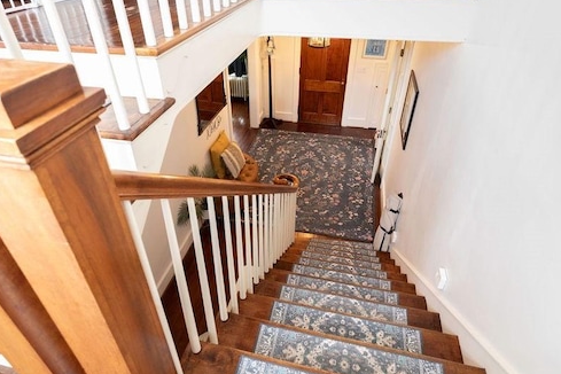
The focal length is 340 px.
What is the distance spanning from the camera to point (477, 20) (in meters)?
2.00

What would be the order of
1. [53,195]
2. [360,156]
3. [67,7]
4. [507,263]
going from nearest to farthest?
[53,195] < [507,263] < [67,7] < [360,156]

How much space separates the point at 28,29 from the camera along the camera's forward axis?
1.45m

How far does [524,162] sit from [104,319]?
1504mm

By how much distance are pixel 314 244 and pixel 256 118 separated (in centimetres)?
335

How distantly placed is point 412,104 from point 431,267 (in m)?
1.64

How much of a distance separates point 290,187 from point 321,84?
412 centimetres

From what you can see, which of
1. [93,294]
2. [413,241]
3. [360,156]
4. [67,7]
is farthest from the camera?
[360,156]

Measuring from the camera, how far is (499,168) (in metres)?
1.54

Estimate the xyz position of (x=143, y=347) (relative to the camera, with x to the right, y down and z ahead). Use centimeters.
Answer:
(-33, 39, 81)

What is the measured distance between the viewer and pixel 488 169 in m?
1.64

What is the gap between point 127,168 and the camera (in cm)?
109

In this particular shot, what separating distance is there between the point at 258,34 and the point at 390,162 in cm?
265

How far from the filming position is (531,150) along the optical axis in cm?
131

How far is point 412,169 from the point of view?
3133mm

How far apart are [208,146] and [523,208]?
11.7 feet

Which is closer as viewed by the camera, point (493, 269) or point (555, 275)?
point (555, 275)

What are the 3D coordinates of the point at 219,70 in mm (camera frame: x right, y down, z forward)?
(-314, -597, 1724)

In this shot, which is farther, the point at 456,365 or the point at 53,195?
the point at 456,365

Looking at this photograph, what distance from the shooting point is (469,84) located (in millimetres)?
1983

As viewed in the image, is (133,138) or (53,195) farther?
(133,138)

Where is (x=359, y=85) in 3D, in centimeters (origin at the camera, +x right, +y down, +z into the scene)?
(142, -184, 618)

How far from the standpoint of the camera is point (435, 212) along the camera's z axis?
239 cm
